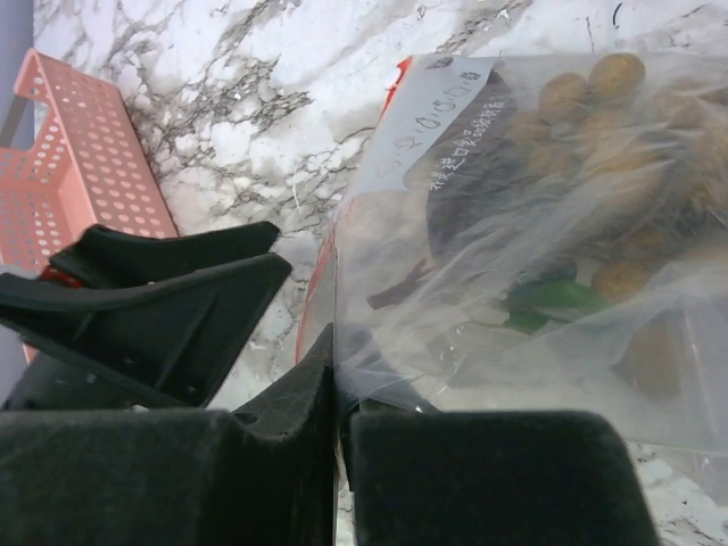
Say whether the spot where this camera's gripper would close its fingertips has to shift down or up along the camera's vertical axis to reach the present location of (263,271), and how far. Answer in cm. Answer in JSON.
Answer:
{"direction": "up", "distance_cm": 2.0}

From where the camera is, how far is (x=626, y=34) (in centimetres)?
22.8

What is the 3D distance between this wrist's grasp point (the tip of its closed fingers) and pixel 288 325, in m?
0.226

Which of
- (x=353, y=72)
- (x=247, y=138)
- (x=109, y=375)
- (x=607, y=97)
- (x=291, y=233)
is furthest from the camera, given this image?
(x=247, y=138)

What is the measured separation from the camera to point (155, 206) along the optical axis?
0.447m

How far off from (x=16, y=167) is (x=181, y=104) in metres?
0.273

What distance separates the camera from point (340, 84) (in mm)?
333

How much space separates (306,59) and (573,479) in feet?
1.232

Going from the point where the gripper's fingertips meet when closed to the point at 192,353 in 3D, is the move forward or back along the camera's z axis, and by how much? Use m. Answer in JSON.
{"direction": "forward", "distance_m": 0.059}

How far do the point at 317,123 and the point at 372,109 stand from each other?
0.051m

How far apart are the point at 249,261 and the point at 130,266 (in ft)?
0.394

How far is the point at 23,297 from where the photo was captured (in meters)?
0.173

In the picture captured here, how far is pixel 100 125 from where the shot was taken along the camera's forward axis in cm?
45.6

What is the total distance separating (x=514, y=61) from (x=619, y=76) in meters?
0.057

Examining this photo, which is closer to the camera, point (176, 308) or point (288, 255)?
point (176, 308)

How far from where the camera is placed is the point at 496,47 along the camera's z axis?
266mm

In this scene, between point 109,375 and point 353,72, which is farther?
point 353,72

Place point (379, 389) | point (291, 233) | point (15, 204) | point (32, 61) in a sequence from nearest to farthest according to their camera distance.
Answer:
point (379, 389) → point (291, 233) → point (32, 61) → point (15, 204)

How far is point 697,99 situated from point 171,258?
29.7 centimetres

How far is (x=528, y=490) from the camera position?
1.20 inches

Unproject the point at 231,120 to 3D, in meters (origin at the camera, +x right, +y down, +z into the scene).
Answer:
(-0.122, -0.141, 0.404)

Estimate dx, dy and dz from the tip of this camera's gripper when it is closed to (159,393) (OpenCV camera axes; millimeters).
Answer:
(-84, 34, 46)

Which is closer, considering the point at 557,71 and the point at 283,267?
the point at 283,267

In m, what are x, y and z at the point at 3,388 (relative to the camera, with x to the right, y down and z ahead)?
(-0.547, 0.171, 0.669)

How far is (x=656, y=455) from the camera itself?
0.731 ft

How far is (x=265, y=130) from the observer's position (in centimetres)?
37.9

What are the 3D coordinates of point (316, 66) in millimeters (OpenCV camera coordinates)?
(-38, -162, 346)
